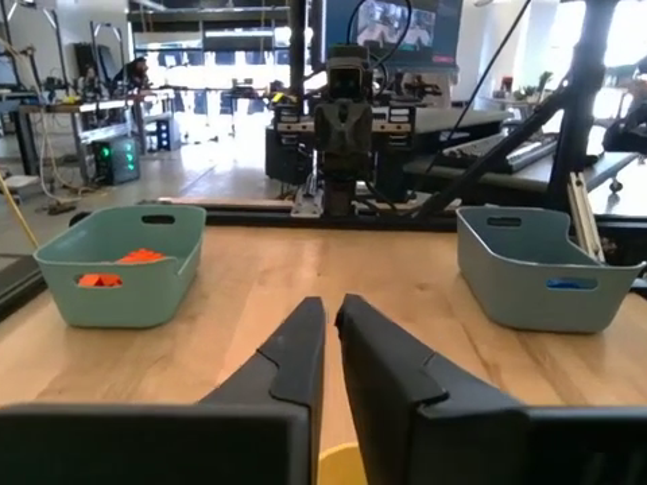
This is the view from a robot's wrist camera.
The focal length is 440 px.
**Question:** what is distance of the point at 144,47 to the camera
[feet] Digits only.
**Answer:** 15.8

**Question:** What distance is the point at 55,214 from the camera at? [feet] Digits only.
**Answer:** 11.6

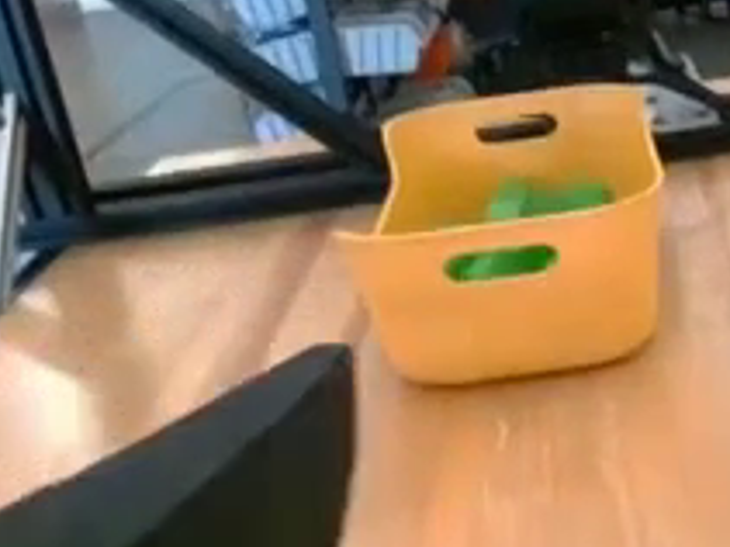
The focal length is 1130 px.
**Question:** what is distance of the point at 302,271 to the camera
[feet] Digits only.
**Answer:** 2.2

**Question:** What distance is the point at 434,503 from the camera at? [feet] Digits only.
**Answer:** 1.4

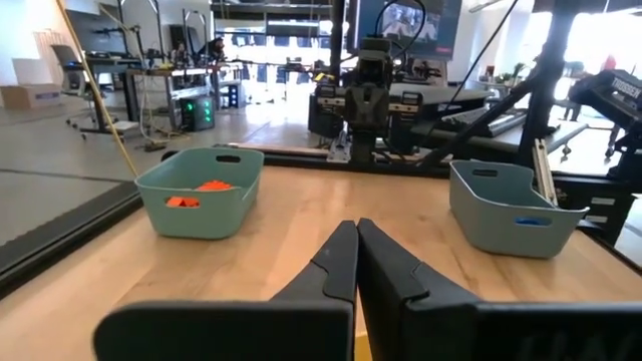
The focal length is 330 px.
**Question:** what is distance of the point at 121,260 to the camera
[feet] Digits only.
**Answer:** 1.3

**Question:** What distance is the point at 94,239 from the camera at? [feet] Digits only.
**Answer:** 1.4

